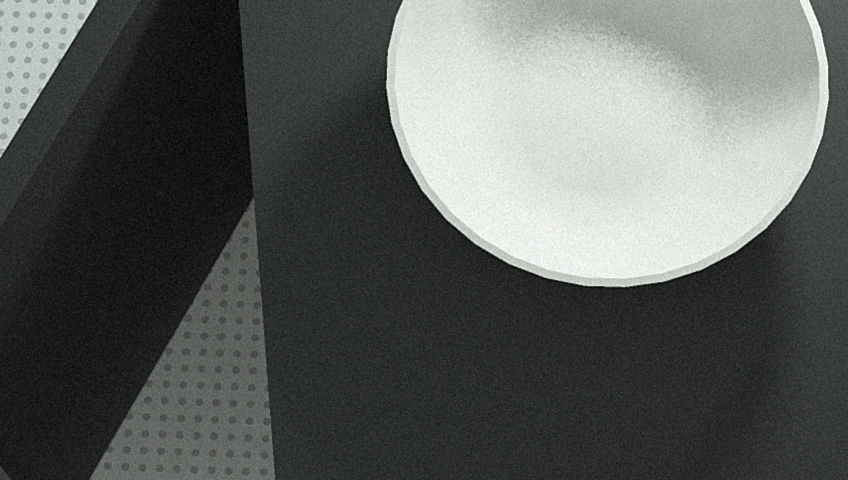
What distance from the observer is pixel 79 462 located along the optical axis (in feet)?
3.640

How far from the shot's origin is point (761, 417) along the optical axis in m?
0.821

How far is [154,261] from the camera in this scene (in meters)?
1.066

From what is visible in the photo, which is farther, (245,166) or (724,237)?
(245,166)

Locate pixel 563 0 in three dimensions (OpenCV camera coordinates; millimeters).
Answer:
(52, -89, 864)

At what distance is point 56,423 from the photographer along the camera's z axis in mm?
1040

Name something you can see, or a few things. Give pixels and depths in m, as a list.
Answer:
- bowl [608,126]: 0.851 m

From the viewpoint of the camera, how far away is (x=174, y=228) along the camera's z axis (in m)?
1.072

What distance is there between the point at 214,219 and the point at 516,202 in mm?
324

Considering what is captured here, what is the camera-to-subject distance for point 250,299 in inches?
46.16

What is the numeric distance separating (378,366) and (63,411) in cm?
25.9

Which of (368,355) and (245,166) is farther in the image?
(245,166)

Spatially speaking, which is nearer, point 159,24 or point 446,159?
point 446,159

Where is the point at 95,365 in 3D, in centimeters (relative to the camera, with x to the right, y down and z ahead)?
(-14.8, 5.7, 105.5)

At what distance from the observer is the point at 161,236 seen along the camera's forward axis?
105.7 centimetres

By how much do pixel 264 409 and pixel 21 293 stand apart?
26.9 cm

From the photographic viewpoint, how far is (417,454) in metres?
0.818

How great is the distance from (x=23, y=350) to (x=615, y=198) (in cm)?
25.8
